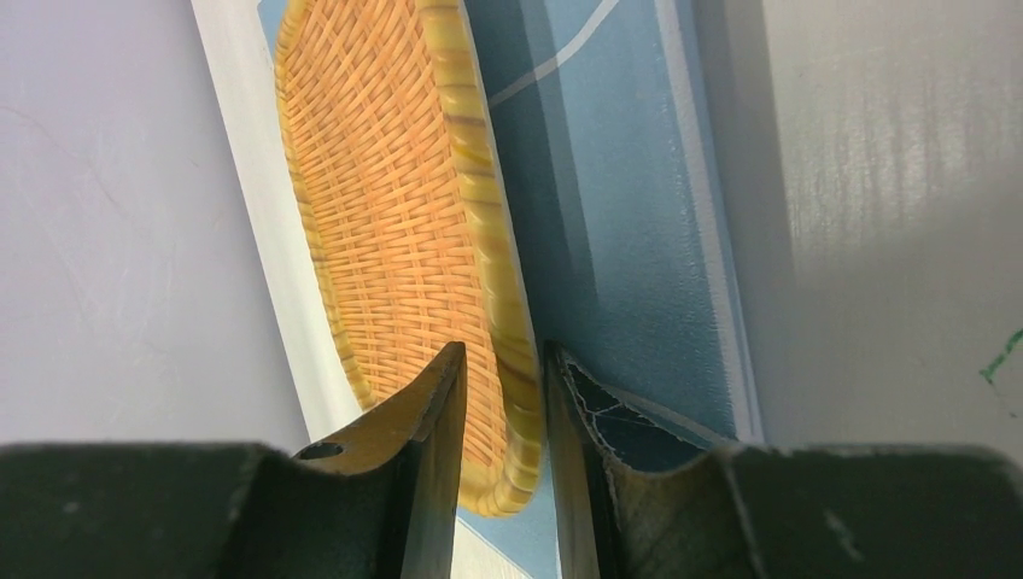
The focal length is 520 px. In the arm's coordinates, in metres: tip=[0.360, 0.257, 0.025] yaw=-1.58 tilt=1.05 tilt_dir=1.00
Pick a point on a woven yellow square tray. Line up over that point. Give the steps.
Woven yellow square tray: pixel (385, 121)
Where the gripper would land: (531, 340)
Offset right in the picture ≈ -0.086 m
Offset up in the picture ≈ 0.056 m
Picture right, in the arm's axes = (cos(yaw), sin(yaw)) = (cos(-1.58), sin(-1.58)) = (-0.009, -1.000)
Picture up, in the arm's axes = (-sin(yaw), cos(yaw)) = (1.000, -0.009)
Move = offset right * picture right + offset up * picture up = -0.086 * (-0.009, -1.000) + 0.056 * (1.000, -0.009) = (0.057, 0.085) m
New position = tip + move = (0.360, 0.257) + (0.057, 0.085) = (0.417, 0.342) m
Length of the move = sqrt(0.057^2 + 0.085^2) = 0.102 m
Lined up to begin with (within 0.02 m)? 0.102 >= 0.02, so no
